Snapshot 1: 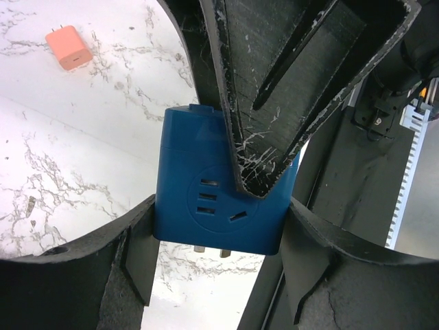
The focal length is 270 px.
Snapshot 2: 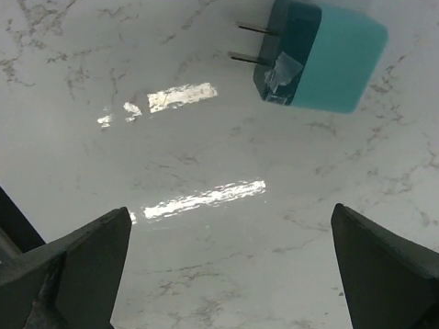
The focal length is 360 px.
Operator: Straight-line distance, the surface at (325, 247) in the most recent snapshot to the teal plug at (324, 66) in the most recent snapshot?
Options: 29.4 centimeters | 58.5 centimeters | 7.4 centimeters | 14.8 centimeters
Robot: 14.8 centimeters
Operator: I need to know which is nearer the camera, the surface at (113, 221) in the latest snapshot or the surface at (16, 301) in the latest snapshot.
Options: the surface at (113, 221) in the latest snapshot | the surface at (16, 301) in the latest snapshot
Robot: the surface at (16, 301) in the latest snapshot
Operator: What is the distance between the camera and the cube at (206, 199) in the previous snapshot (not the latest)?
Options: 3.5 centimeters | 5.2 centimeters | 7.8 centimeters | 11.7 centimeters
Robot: 11.7 centimeters
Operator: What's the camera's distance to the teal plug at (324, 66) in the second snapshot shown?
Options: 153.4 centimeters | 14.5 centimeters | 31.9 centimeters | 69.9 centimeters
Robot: 14.5 centimeters
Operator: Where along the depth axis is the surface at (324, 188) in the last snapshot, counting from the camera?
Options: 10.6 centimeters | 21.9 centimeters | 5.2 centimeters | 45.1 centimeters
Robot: 21.9 centimeters
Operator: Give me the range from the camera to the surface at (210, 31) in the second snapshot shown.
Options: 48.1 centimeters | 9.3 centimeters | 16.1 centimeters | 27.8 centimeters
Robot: 16.1 centimeters
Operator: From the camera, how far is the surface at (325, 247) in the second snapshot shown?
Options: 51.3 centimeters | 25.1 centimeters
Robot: 25.1 centimeters
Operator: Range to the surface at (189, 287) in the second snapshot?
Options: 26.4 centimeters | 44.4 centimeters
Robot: 26.4 centimeters
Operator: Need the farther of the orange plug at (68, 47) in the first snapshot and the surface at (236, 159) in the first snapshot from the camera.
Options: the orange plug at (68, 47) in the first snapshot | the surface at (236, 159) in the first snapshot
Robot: the orange plug at (68, 47) in the first snapshot
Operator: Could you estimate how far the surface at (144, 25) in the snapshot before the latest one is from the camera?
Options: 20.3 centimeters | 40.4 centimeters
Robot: 40.4 centimeters
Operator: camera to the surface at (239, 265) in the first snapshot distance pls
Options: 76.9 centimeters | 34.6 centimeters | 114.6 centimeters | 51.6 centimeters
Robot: 34.6 centimeters
